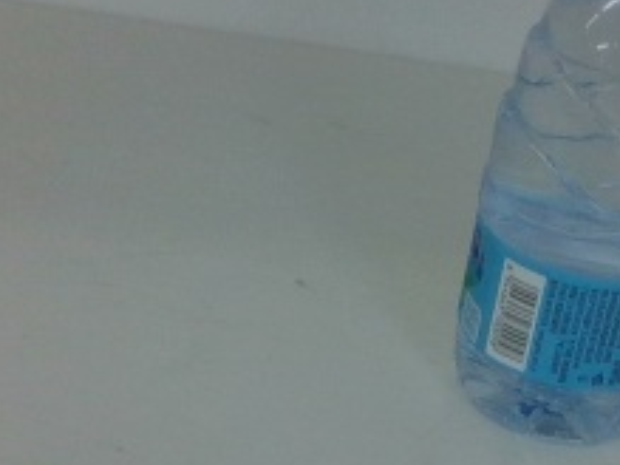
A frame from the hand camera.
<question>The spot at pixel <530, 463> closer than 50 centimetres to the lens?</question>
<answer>Yep</answer>
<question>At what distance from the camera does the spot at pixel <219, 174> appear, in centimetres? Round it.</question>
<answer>About 51 centimetres</answer>
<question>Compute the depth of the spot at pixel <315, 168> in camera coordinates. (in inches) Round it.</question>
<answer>About 21 inches</answer>
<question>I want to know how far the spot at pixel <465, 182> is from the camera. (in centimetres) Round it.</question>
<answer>About 53 centimetres</answer>
